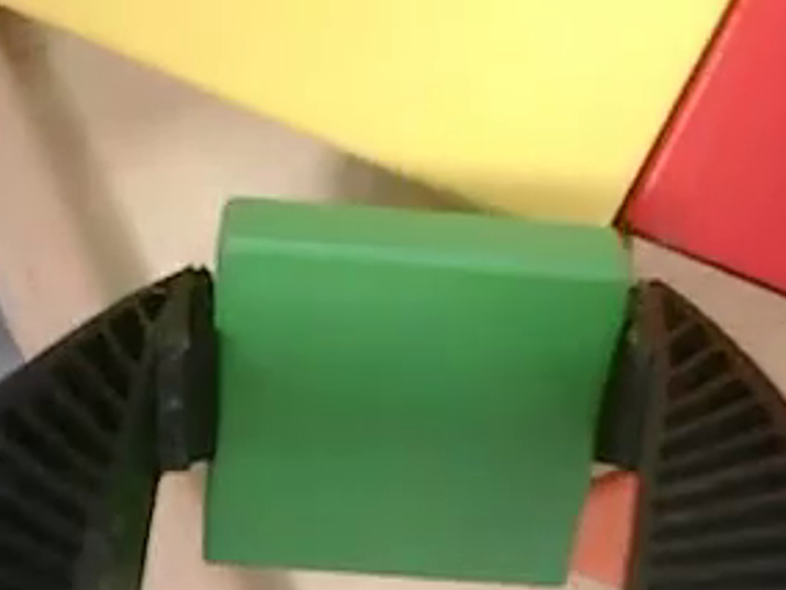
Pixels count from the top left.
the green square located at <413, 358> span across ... 3.5 centimeters
